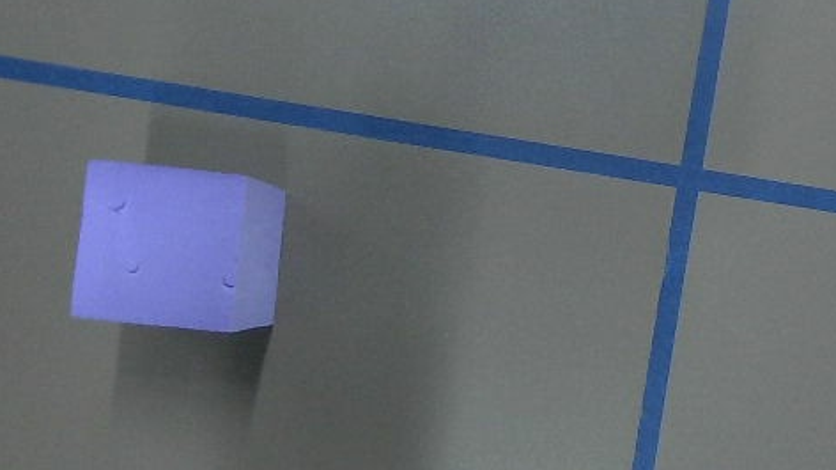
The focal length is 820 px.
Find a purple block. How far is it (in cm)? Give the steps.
Position in the image: (179, 245)
Opposite edges: (80, 238), (279, 258)
Size in the image = √((279 - 80)² + (258 - 238)²) = 200 px
Physical size ≈ 7.9 cm
Depth = focal length × physical size / size in the image = 820 × 7.9 / 200 = 32.4 cm
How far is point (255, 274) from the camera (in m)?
0.334
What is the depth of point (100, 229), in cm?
30.9
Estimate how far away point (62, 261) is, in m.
0.368
